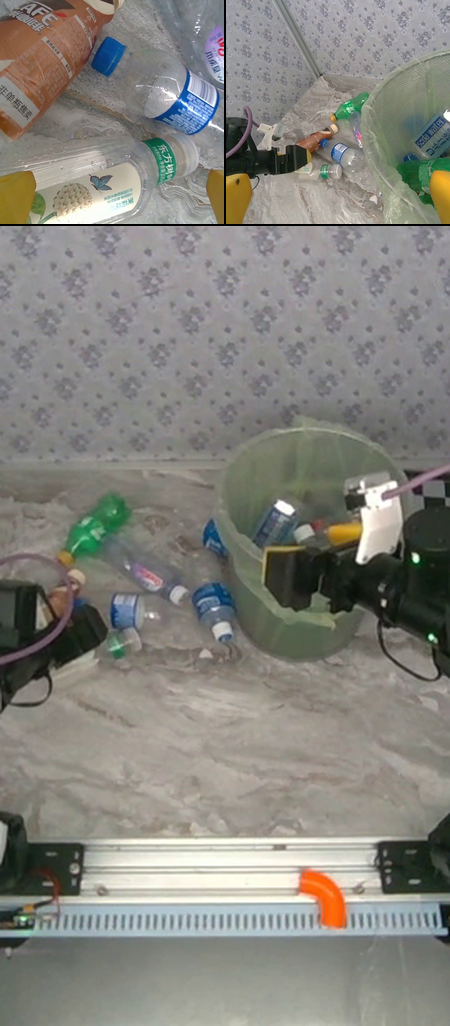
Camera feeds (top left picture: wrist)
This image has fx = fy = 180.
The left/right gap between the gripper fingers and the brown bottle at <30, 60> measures 0.049 m to the left.
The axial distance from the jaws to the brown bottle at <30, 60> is 0.034 m.
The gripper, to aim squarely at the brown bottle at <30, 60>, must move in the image up.
